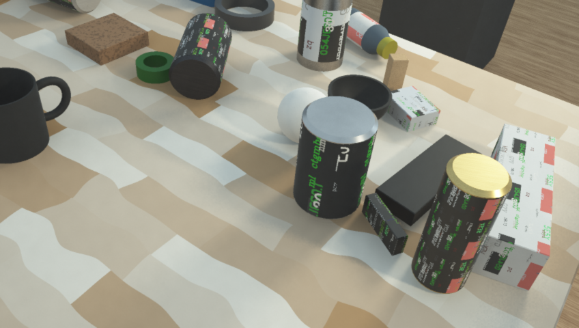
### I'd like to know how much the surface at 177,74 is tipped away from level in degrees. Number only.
90

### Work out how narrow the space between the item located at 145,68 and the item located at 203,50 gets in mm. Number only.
7

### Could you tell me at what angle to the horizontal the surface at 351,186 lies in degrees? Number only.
90

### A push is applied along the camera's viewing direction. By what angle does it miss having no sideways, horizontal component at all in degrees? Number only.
49

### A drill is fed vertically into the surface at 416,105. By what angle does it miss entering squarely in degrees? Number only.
0

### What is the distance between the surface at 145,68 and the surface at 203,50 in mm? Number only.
95

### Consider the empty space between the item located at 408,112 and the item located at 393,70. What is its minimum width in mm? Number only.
21

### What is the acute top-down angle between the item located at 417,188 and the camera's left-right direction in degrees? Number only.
46

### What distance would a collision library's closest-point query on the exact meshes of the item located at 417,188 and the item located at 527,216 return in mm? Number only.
12

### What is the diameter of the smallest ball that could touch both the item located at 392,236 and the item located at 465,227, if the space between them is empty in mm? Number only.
12

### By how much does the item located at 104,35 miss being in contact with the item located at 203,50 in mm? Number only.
59

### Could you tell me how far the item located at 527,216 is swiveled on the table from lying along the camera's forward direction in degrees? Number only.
18

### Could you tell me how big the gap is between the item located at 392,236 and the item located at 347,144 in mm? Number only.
5

